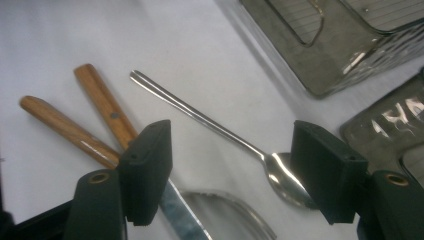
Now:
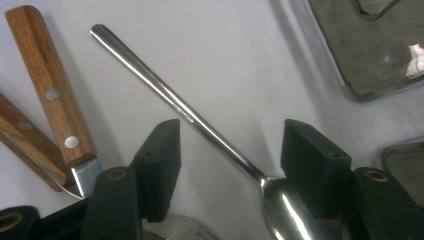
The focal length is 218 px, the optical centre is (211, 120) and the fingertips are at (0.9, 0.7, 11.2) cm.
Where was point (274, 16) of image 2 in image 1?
[250, 53]
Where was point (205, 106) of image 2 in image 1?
[215, 114]
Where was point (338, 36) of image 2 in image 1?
[295, 60]
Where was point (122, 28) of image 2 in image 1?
[150, 71]
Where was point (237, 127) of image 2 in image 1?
[240, 125]
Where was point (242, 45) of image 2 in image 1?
[233, 73]
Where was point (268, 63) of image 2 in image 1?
[252, 82]
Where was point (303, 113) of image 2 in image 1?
[282, 111]
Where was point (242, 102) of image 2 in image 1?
[240, 109]
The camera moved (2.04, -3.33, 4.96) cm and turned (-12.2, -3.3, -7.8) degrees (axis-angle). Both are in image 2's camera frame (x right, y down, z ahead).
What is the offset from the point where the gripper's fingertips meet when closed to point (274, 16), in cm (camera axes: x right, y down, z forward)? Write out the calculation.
Same point in image 1: (250, 53)
Lens distortion: small, but the parallax is too slight for a reliable depth
Depth ≈ 14.2 cm
Right of the camera = (x - centre x) · depth / focal length = (274 - 211) · 14.2 / 218 = 4.1 cm
Down from the camera = (y - centre y) · depth / focal length = (16 - 120) · 14.2 / 218 = -6.8 cm
Offset = (right, down, depth) - fingertips = (4.1, -6.8, 14.2) - (0.9, 0.7, 11.2) = (3.2, -7.5, 3.0) cm
Between the fingers? no
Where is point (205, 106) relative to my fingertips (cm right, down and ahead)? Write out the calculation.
Same point in image 1: (215, 114)
Lens distortion: small
With the camera's turn undone = (215, 114) rotated by (12.2, 3.3, 7.8) degrees = (232, 68)
Disparity in y = 68 - 106 = -38 px
Pixels from centre = 68 - 120 = -52 px
Depth = (focal length · move down - pixels from centre · move ahead) / disparity = (218 · (-3.33) - (-52) · 4.96) / (-38) = (-725.94 - (-257.92)) / (-38) = -468.02 / (-38) = 12.3 cm
Right of the camera = (x - centre x) · depth / focal length = (205 - 211) · 12.3 / 218 = -0.3 cm
Down from the camera = (y - centre y) · depth / focal length = (106 - 120) · 12.3 / 218 = -0.8 cm
Offset = (right, down, depth) - fingertips = (-0.3, -0.8, 12.3) - (0.9, 0.7, 11.2) = (-1.2, -1.5, 1.1) cm
Between the fingers? maybe
